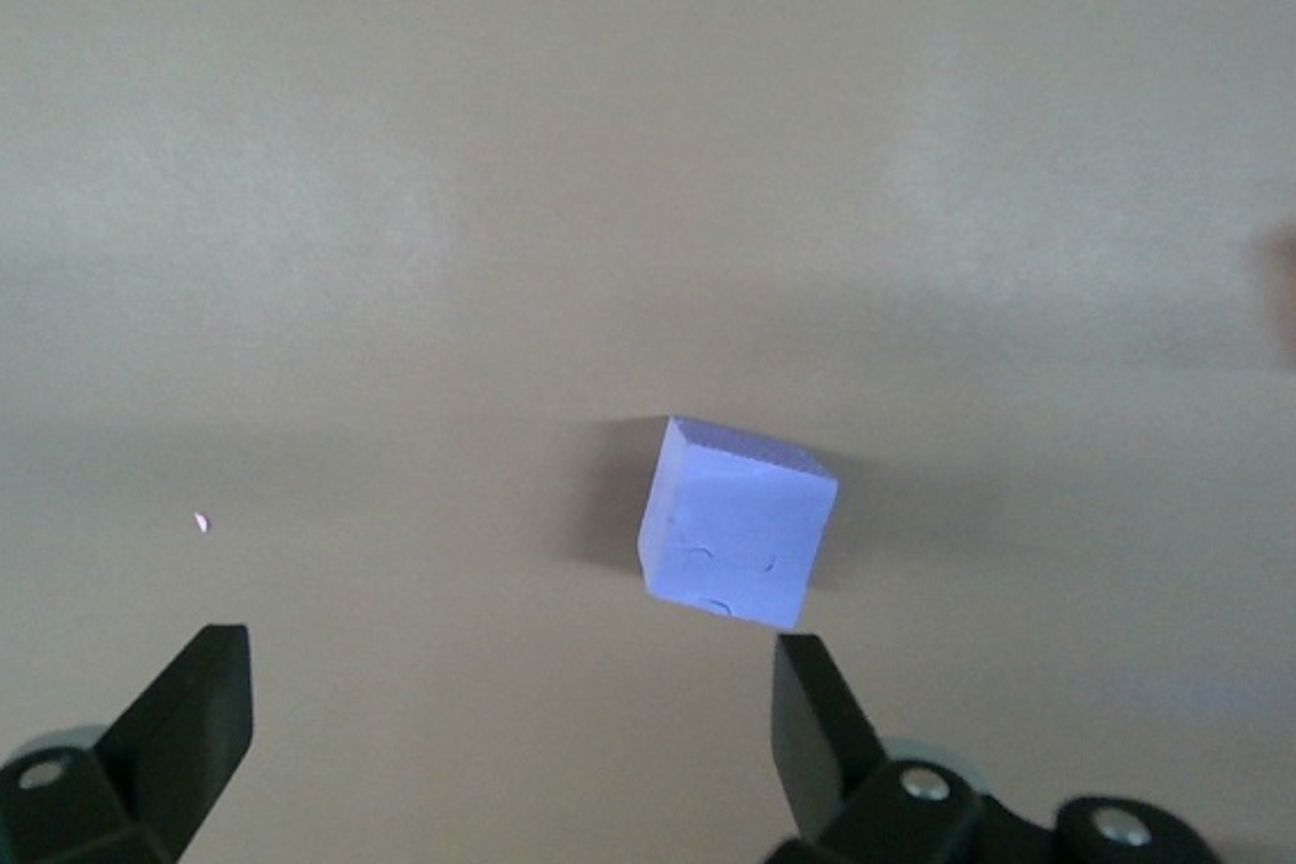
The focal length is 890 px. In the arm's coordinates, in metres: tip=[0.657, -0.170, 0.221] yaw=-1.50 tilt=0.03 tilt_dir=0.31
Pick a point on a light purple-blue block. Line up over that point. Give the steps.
Light purple-blue block: at (737, 509)
Spot straight below the gripper: (550, 456)
Error right in the picture ≈ 0.071 m
Error up in the picture ≈ -0.011 m
Picture right, in the arm's axes = (cos(yaw), sin(yaw)) = (cos(-1.50), sin(-1.50)) = (0.071, -0.997)
Picture up, in the arm's axes = (-sin(yaw), cos(yaw)) = (0.997, 0.071)
Move = error right × picture right + error up × picture up = 0.071 × (0.071, -0.997) + (-0.011) × (0.997, 0.071) = (-0.006, -0.072) m
Goal = tip + move = (0.657, -0.170) + (-0.006, -0.072) = (0.651, -0.242) m
Length of the move = √((-0.006)² + (-0.072)²) = 0.072 m
Lined up to begin with (within 0.02 m)? 0.072 ≥ 0.02, so no
